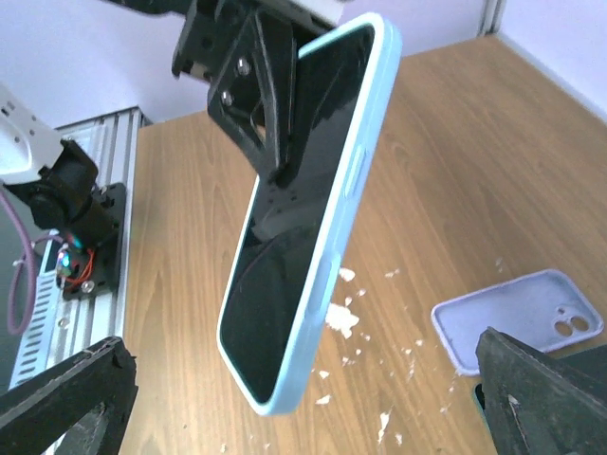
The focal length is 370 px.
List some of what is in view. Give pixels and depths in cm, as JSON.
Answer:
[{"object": "light-blue case", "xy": [365, 161], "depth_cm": 12.6}, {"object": "phone", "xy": [295, 257], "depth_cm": 13.9}, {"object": "lilac case", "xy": [512, 318], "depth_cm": 37.9}]

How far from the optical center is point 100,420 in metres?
0.082

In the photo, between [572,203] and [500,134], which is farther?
[500,134]

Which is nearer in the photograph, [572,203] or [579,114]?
[572,203]

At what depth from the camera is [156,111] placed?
0.737m

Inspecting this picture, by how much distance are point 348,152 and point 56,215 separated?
0.431 meters

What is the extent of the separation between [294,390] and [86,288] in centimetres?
43.5

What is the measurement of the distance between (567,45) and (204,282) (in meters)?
0.669

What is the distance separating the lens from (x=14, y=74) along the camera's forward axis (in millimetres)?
631

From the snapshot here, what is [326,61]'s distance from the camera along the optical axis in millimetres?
150

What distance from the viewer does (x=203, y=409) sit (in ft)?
1.219

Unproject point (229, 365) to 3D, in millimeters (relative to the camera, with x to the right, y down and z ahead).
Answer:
(-33, 60, 164)

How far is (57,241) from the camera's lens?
1.788 feet

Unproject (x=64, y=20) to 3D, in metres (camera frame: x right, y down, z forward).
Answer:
(-0.384, -0.333, 0.587)

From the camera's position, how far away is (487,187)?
0.489m

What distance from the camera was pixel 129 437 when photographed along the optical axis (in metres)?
0.365

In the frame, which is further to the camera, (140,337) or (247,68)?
(140,337)

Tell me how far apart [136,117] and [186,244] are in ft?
1.169
